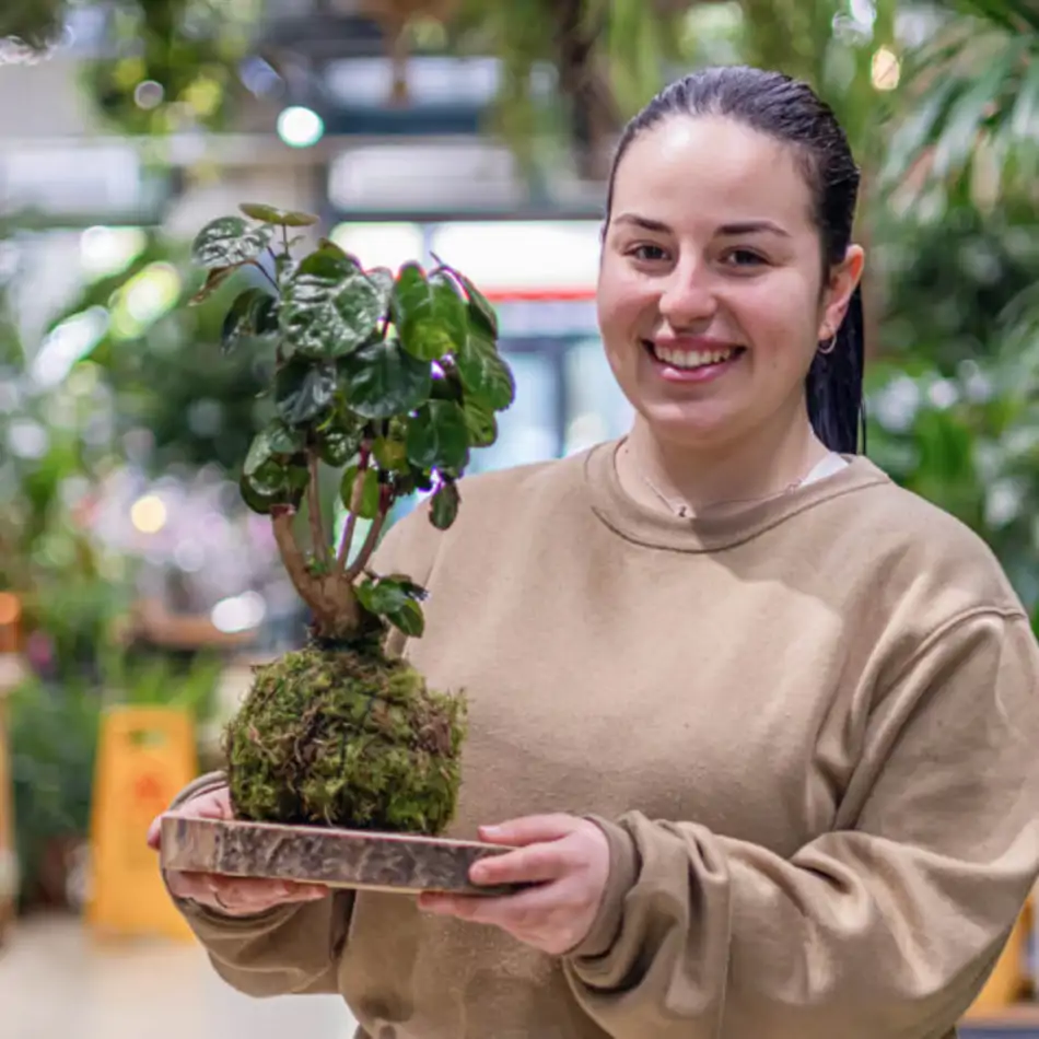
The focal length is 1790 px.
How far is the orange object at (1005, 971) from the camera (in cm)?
435.2
